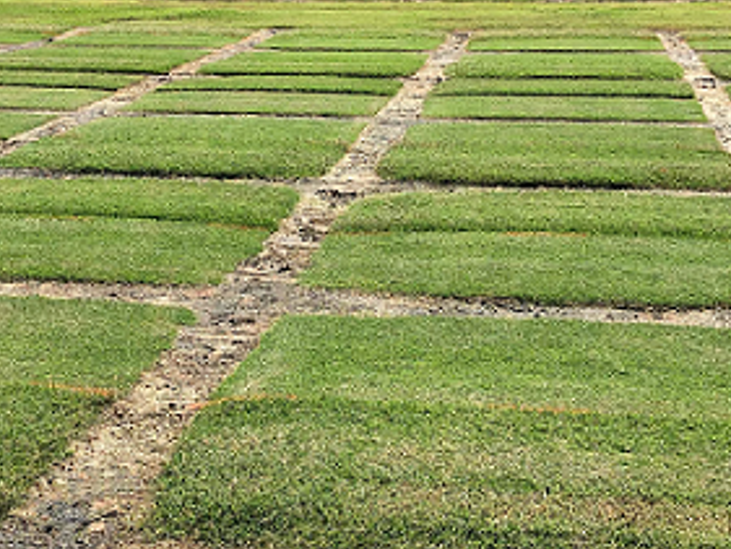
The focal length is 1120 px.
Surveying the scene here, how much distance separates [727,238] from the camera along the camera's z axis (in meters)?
10.1

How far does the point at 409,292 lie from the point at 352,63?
12.4 metres

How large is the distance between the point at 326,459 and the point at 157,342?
2.18 metres

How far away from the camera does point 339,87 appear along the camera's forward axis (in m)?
18.2

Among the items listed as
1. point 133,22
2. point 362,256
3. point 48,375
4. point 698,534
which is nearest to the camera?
point 698,534

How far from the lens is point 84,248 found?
9744mm

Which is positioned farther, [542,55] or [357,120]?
[542,55]

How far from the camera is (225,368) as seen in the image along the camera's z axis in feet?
24.2

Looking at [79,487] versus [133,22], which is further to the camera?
[133,22]

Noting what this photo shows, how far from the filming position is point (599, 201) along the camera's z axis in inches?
447

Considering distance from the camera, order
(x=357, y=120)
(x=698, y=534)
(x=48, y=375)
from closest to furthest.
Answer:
1. (x=698, y=534)
2. (x=48, y=375)
3. (x=357, y=120)

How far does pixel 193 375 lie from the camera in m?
7.24

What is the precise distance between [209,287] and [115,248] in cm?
128

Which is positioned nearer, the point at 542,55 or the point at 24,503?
the point at 24,503

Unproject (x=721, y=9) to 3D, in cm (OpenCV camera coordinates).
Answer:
(907, -677, 2868)

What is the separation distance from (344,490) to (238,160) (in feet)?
25.8

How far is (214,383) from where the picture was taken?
711 centimetres

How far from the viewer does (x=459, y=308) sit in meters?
8.43

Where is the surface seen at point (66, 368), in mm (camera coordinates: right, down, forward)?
(-1921, 599, 7152)

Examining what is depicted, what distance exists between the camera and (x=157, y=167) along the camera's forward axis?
1275cm

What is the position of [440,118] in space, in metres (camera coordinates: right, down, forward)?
(1.05, -2.20, 15.74)

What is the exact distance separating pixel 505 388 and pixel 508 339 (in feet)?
3.00

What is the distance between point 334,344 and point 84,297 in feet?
7.33
